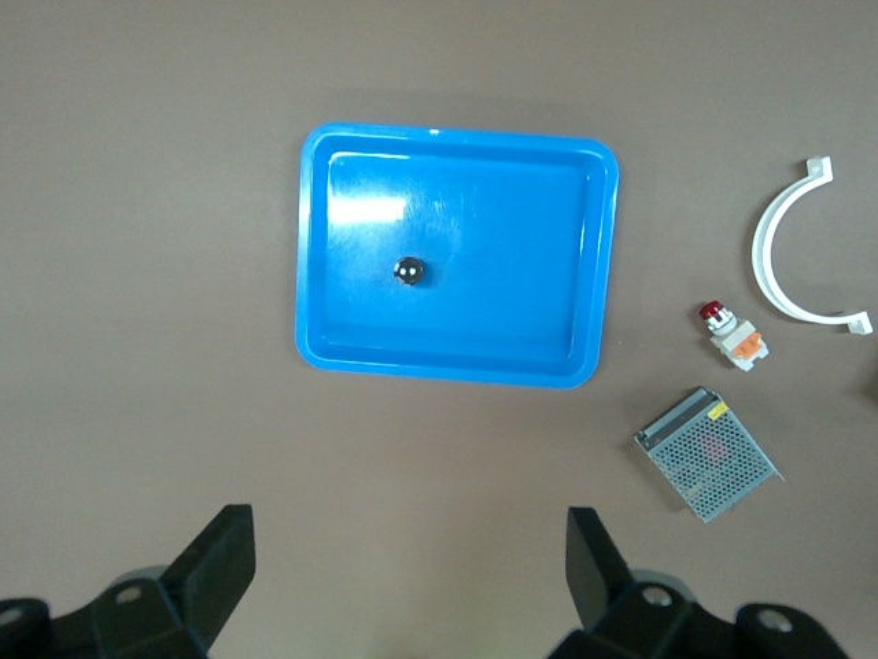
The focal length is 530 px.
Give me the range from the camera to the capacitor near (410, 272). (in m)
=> 0.550 meters
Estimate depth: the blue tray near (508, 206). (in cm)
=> 58.7 centimeters
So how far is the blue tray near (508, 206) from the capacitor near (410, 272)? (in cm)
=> 13.5 centimeters
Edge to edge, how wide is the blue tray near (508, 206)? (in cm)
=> 33.4 centimeters
